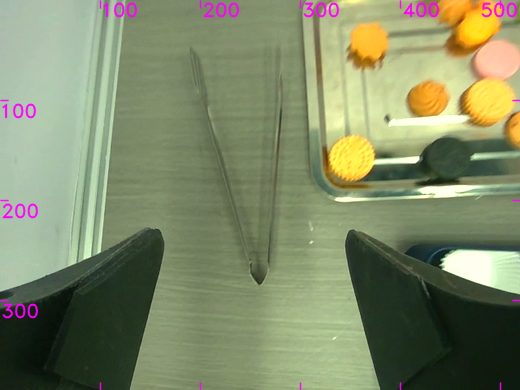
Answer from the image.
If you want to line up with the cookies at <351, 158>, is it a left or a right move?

right

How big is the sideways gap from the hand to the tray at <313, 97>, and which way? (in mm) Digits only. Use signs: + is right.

+65

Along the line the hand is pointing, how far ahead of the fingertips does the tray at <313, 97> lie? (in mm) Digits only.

235

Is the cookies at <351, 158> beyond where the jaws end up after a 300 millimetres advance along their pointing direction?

no

